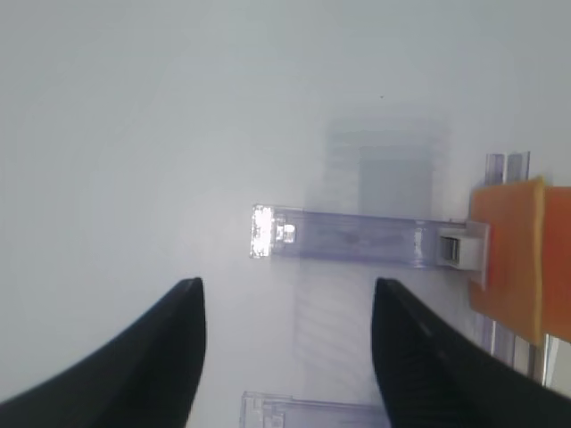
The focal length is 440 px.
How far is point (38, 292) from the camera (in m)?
0.328
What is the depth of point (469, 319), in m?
0.314
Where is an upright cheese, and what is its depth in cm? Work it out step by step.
Position in the image: (517, 259)
Edges: (520, 182), (520, 335)
Apparent span = 335 - 182 = 153 px
Real span ≈ 8.2 cm
Depth = focal length × real span / apparent span = 440 × 8.2 / 153 = 23.6 cm
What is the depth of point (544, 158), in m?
0.309
